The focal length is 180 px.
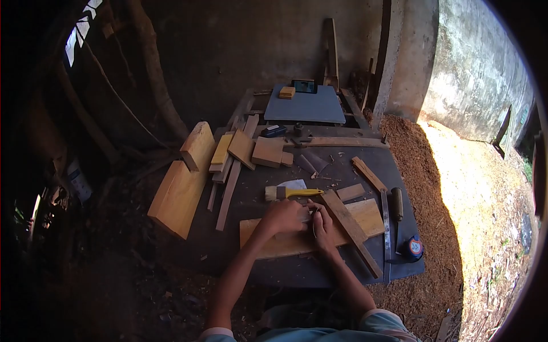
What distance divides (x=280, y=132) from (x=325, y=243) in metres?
0.490

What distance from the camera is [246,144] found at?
1.962ft

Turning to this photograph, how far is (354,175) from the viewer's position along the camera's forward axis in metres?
0.568

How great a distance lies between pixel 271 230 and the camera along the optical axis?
1.071 feet

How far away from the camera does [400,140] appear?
1396mm

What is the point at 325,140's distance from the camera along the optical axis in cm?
67.6

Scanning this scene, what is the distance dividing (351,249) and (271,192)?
0.935 feet

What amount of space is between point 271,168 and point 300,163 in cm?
10.4

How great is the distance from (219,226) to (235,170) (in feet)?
0.641

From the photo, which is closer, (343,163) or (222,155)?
(222,155)

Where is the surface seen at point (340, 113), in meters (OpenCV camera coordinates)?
(0.326, -0.330, 0.829)

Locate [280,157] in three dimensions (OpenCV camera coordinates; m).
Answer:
(0.012, -0.065, 0.603)

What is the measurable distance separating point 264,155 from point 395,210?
48.0 centimetres

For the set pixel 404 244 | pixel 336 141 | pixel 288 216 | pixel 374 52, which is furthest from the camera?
pixel 374 52

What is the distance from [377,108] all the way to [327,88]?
1.638 ft

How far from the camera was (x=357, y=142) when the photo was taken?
0.666 m

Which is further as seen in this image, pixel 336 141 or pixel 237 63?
pixel 237 63

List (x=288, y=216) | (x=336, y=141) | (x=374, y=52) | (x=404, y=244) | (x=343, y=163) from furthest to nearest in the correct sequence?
(x=374, y=52) → (x=336, y=141) → (x=343, y=163) → (x=404, y=244) → (x=288, y=216)

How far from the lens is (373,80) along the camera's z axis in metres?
1.066

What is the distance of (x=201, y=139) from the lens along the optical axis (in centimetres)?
54.2

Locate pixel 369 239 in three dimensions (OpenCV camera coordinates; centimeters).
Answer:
(26.2, 18.0, 42.6)

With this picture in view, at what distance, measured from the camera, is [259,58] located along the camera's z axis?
3.749 feet
